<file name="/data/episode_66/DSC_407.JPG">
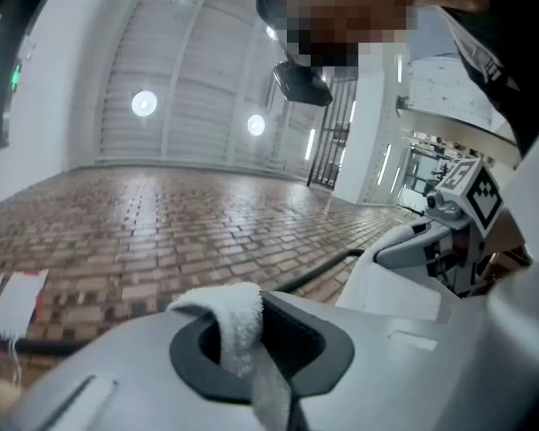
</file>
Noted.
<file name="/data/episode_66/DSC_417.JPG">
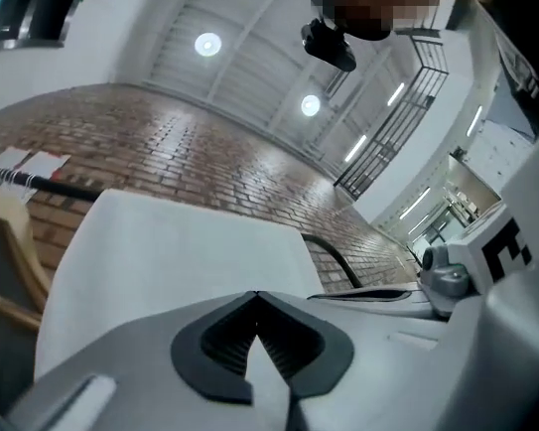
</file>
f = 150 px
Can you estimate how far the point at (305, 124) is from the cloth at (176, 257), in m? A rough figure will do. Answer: 4.68m
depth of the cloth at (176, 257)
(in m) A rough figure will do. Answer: 0.17m
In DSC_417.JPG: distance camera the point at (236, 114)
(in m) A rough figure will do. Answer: 3.23m
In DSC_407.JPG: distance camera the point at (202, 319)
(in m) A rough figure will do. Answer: 0.06m
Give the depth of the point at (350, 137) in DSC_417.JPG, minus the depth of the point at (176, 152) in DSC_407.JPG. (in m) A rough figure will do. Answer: 1.40m
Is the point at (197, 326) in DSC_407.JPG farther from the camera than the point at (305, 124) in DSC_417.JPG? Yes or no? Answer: no
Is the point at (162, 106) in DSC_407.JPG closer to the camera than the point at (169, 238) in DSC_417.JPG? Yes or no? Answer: no
